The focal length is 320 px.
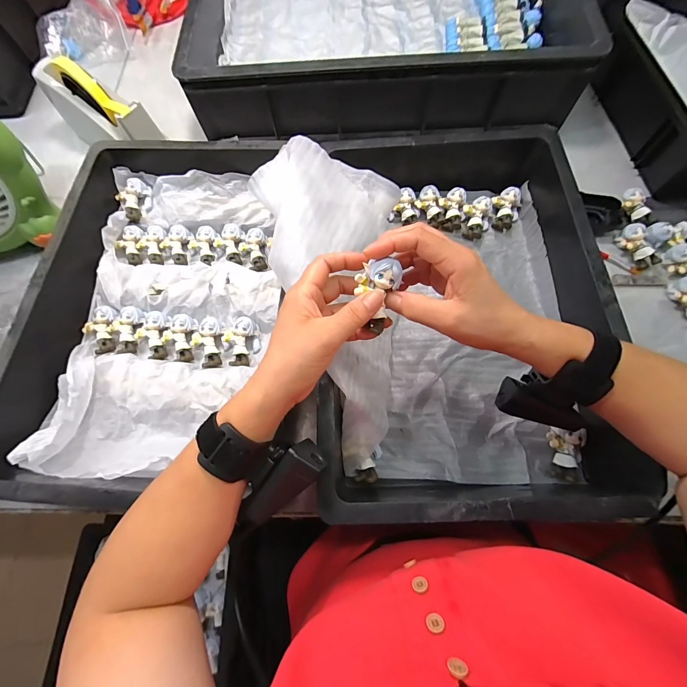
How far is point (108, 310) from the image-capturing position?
1.347 ft

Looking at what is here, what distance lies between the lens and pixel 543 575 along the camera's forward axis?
211 mm

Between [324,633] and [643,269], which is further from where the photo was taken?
[643,269]

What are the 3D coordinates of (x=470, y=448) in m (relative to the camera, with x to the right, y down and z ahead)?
(0.141, 0.116, 0.357)

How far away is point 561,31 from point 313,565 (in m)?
0.835

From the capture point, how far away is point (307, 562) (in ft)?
1.348

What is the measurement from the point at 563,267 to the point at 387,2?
583 millimetres

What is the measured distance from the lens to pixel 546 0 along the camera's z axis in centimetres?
51.6

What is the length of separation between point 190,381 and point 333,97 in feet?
1.432

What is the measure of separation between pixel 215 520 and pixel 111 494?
12.5 centimetres

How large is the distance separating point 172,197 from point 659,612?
59.3cm

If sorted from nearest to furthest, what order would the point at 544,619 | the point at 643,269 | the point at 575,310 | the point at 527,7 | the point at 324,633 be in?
the point at 544,619
the point at 324,633
the point at 575,310
the point at 643,269
the point at 527,7

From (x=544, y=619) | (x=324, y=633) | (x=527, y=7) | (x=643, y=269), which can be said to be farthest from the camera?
(x=527, y=7)

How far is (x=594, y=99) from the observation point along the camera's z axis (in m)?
0.511

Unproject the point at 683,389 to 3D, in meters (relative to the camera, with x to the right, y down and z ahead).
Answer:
(0.248, 0.033, 0.234)

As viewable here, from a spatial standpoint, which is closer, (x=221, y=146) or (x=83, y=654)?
(x=83, y=654)

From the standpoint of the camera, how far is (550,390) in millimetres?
272

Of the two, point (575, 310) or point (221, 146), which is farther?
point (221, 146)

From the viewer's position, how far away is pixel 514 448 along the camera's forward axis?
360 millimetres

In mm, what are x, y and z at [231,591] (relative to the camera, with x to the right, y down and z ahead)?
(-188, 416, 539)

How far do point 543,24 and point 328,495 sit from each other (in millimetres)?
765

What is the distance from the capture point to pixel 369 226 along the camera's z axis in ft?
1.237

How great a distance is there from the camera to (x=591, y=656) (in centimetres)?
17.1
